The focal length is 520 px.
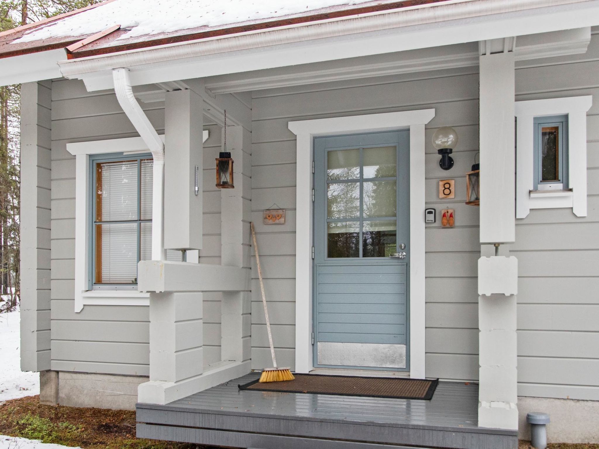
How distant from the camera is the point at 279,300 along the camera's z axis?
13.9 ft

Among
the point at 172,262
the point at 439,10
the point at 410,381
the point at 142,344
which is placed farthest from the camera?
the point at 142,344

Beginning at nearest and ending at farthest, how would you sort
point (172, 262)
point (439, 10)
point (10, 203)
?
point (439, 10) → point (172, 262) → point (10, 203)

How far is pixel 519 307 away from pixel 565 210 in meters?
0.72

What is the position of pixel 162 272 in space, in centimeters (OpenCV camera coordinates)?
(-81, 28, 309)

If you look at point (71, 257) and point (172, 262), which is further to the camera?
point (71, 257)

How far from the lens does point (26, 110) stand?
4750mm

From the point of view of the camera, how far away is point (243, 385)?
3699mm

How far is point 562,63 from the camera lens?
3562mm

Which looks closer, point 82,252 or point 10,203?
point 82,252

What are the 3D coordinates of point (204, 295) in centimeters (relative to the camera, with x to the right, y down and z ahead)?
(-80, 60, 441)

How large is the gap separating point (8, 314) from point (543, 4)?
442 inches

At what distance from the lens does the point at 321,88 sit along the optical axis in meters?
4.20

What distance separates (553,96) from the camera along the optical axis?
3.56 metres

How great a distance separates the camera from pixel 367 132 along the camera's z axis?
410 centimetres

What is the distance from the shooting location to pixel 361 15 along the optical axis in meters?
2.59

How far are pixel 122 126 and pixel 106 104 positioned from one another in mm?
287

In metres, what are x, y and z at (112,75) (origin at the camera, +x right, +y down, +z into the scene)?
(-1.14, -0.91, 3.18)

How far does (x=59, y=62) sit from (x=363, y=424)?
2.72 metres

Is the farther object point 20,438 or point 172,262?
point 20,438

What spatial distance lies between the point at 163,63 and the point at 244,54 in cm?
49

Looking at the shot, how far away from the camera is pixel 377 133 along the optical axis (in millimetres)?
4086

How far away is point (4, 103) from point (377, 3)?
869 centimetres
